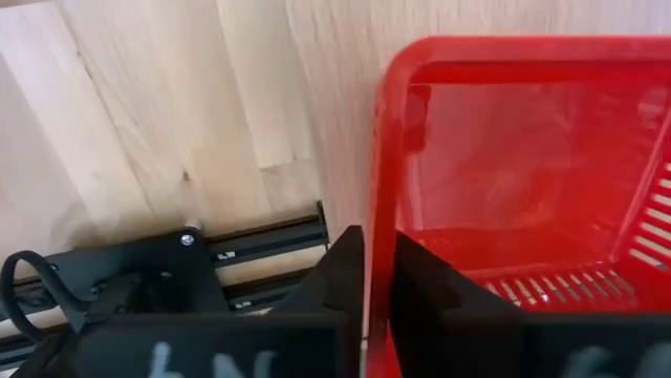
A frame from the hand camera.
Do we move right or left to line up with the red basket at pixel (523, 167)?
Right, no doubt.
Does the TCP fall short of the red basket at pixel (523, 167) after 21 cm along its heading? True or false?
false
